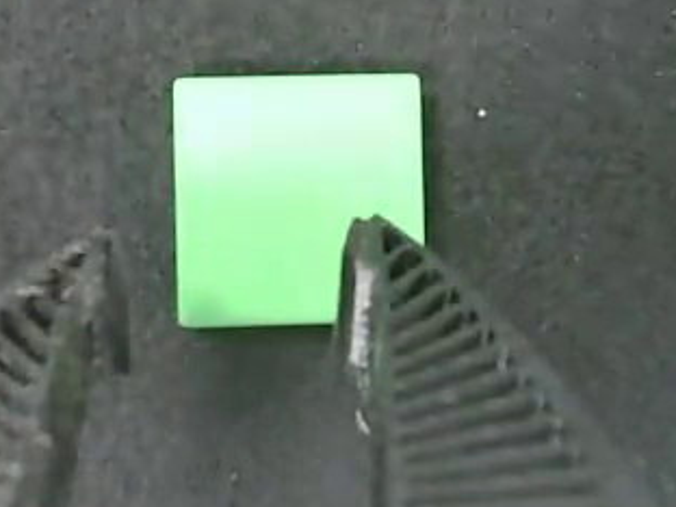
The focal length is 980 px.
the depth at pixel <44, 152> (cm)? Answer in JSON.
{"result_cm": 14.2}
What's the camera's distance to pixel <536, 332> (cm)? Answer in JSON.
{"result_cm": 15.4}
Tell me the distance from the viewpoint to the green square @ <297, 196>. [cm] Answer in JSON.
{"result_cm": 14.0}
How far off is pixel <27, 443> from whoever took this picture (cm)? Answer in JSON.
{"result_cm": 9.4}
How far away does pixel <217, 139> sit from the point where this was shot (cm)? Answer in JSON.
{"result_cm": 13.8}
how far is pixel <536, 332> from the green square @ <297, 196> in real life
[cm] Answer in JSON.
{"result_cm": 4.2}
